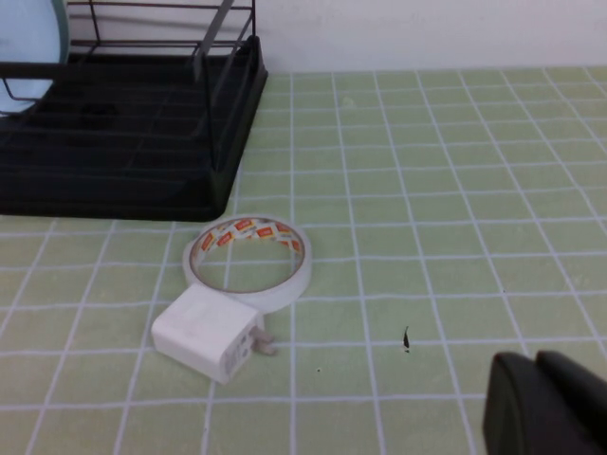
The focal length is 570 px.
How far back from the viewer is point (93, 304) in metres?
0.41

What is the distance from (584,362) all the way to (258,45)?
1.631 ft

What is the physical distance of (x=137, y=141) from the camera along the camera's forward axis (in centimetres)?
53.2

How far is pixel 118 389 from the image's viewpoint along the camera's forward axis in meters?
0.35

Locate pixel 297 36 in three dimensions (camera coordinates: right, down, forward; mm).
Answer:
(-5, -245, 694)

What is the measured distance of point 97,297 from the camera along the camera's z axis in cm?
41.5

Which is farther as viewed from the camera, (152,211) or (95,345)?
(152,211)

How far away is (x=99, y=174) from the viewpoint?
18.59 inches

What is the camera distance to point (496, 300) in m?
0.41

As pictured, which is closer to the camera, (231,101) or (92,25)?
(231,101)

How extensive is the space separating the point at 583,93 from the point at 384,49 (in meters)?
0.23

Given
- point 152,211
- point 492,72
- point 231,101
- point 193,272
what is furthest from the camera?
point 492,72

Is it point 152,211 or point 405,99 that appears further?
point 405,99

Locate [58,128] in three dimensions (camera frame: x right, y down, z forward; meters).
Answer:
(-0.234, -0.108, 0.558)

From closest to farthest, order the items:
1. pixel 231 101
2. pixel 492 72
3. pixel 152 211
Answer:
pixel 152 211 < pixel 231 101 < pixel 492 72

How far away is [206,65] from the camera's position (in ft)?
1.39

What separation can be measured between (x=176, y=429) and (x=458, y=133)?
0.41 m

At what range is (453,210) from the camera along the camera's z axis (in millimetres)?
488

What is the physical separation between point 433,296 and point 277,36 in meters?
0.42

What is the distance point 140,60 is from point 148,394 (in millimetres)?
498

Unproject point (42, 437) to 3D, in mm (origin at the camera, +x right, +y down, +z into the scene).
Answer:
(-147, 112, 329)

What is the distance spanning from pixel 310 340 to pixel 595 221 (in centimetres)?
26.5

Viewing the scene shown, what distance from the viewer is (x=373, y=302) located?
40.6 cm
